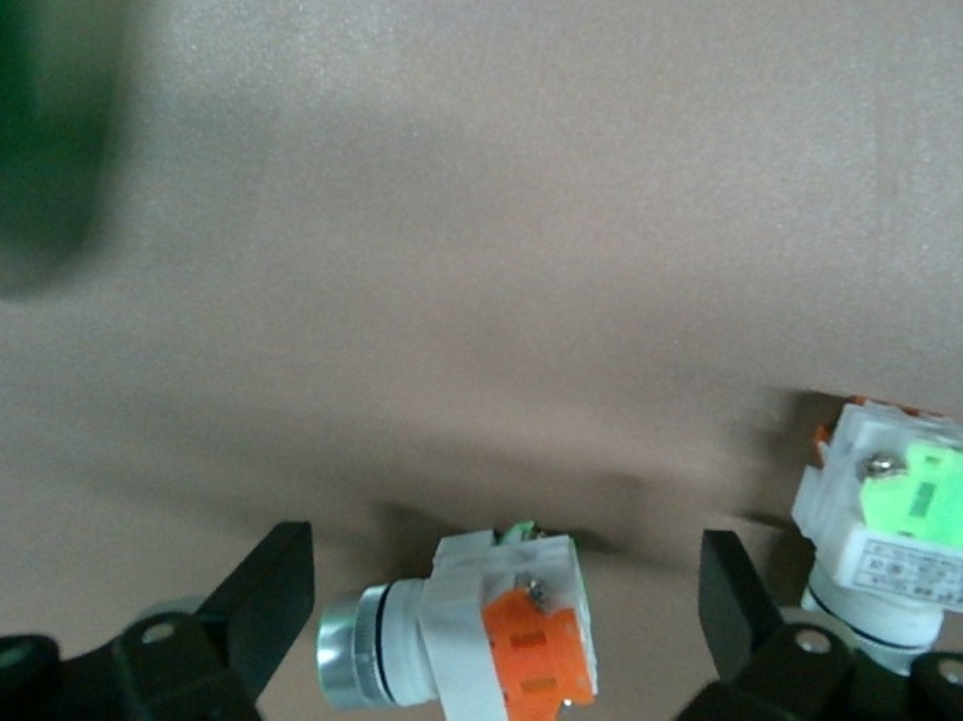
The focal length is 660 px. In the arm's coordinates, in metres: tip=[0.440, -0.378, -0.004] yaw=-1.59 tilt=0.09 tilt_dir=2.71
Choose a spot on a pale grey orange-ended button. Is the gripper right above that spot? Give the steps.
Pale grey orange-ended button: at (485, 645)
Going straight down, the gripper lands at: (508, 569)
Gap right in the picture ≈ -0.003 m
Gap up in the picture ≈ -0.005 m
Picture right, in the arm's axes = (cos(yaw), sin(yaw)) = (cos(-1.59), sin(-1.59)) = (-0.019, -1.000)
Picture up, in the arm's axes = (-sin(yaw), cos(yaw)) = (1.000, -0.019)
Move = gap right · picture right + gap up · picture up = -0.003 · (-0.019, -1.000) + (-0.005) · (1.000, -0.019) = (-0.005, 0.003) m
Target = tip + move = (0.440, -0.378) + (-0.005, 0.003) = (0.435, -0.375) m
Distance to move = √((-0.005)² + 0.003²) = 0.006 m
Lined up (within 0.02 m)? 0.006 < 0.02, so yes
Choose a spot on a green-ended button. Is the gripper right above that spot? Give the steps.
Green-ended button: at (928, 519)
Going straight down, the gripper lands at: (508, 569)
Gap right in the picture ≈ 0.089 m
Gap up in the picture ≈ 0.025 m
Picture right, in the arm's axes = (cos(yaw), sin(yaw)) = (cos(-1.59), sin(-1.59)) = (-0.019, -1.000)
Picture up, in the arm's axes = (-sin(yaw), cos(yaw)) = (1.000, -0.019)
Move = gap right · picture right + gap up · picture up = 0.089 · (-0.019, -1.000) + 0.025 · (1.000, -0.019) = (0.023, -0.089) m
Target = tip + move = (0.440, -0.378) + (0.023, -0.089) = (0.463, -0.467) m
Distance to move = √(0.023² + (-0.089)²) = 0.092 m
Lined up (within 0.02 m)? 0.092 ≥ 0.02, so no
